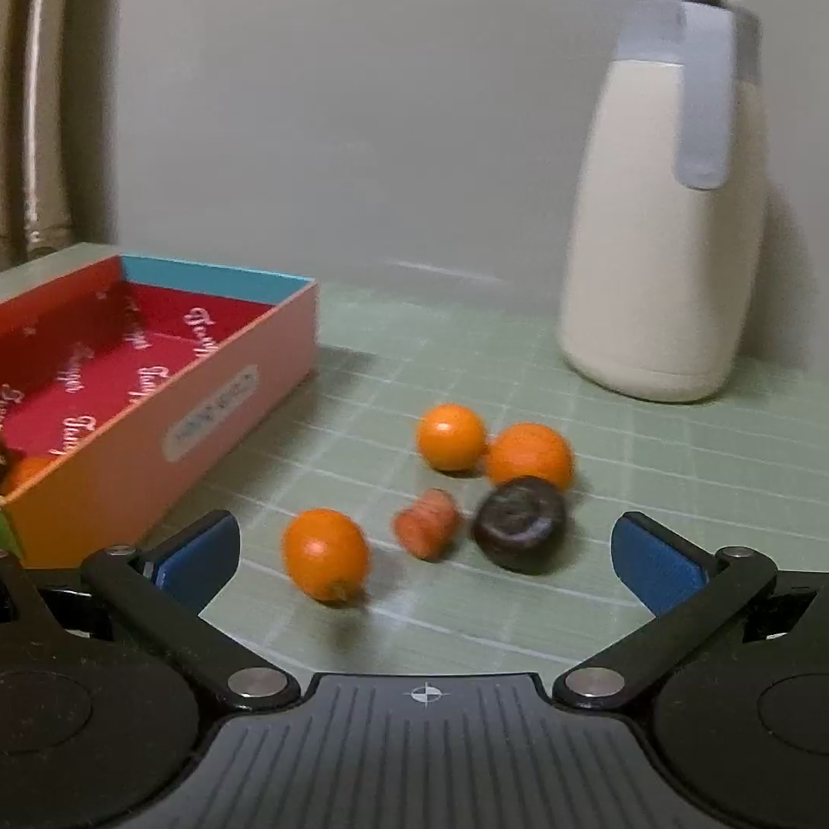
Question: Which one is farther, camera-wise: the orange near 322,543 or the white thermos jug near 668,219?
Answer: white thermos jug

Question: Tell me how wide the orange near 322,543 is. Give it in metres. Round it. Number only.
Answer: 0.03

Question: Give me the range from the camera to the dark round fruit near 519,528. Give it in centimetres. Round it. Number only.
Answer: 21

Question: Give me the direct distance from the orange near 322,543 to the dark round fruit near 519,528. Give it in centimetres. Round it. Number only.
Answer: 7

